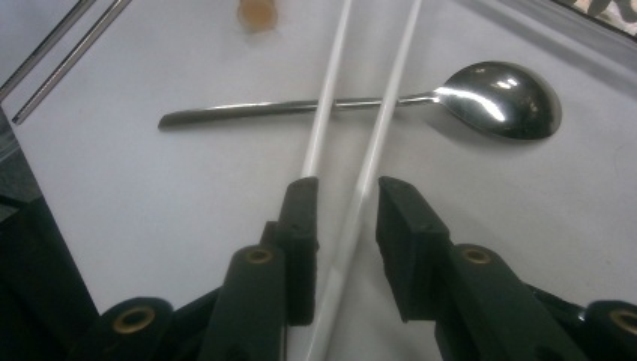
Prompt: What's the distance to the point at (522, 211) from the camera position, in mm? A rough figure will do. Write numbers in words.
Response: one hundred twenty-three millimetres

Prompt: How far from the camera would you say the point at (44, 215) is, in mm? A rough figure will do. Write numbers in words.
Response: two hundred forty-three millimetres

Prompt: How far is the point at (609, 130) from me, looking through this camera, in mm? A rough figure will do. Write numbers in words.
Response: one hundred thirty millimetres

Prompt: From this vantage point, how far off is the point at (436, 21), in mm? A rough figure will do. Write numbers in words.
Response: one hundred sixty-four millimetres

